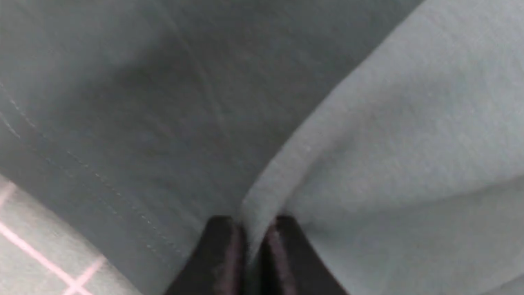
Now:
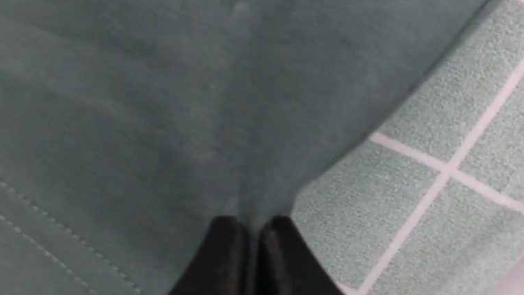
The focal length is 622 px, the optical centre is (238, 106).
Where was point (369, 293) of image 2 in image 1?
out of view
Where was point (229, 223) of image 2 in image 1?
on the gripper
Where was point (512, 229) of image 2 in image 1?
out of view
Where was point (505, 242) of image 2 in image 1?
out of view
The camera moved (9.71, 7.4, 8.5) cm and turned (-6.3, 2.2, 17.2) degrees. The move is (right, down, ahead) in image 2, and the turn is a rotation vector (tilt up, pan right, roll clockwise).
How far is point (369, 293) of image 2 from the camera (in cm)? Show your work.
Same point in image 1: out of view, so can't triangulate
Depth ≈ 18.1 cm
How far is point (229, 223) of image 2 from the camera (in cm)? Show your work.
Same point in image 1: it moves with the camera, so can't triangulate
Depth ≈ 11.1 cm
